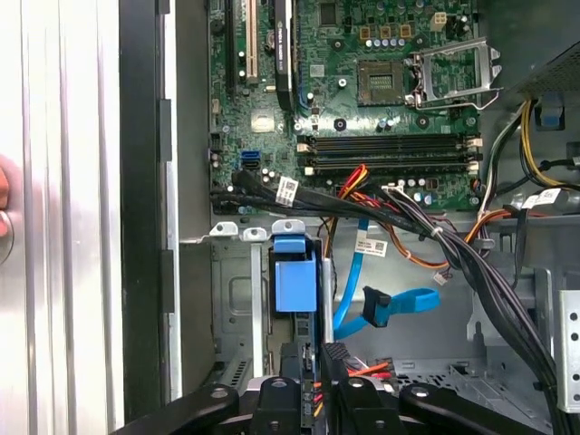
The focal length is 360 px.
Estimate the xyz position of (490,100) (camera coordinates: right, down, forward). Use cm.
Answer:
(17.2, -10.3, 30.1)

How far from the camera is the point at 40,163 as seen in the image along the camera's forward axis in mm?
360

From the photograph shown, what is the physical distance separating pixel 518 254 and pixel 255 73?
254 mm

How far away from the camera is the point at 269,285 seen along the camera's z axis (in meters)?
0.194

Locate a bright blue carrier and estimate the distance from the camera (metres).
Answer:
(294, 277), 0.188 metres

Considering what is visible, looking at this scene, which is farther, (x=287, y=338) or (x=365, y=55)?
(x=365, y=55)

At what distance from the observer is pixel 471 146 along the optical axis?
30.9cm

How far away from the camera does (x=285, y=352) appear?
15.0 centimetres

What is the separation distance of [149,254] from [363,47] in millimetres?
272

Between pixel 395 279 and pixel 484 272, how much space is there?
0.107 m

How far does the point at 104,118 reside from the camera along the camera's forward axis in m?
0.358

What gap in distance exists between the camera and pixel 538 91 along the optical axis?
0.291m

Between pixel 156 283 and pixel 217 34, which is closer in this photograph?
pixel 156 283

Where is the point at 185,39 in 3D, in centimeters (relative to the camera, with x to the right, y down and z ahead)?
(-7.7, -13.7, 26.8)

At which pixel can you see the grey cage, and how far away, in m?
[233, 307], 0.343 m

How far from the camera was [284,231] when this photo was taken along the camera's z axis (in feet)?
0.615

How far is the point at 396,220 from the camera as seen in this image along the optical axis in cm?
26.8

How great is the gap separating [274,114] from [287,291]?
7.80 inches

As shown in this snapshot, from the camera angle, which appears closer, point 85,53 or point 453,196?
point 453,196
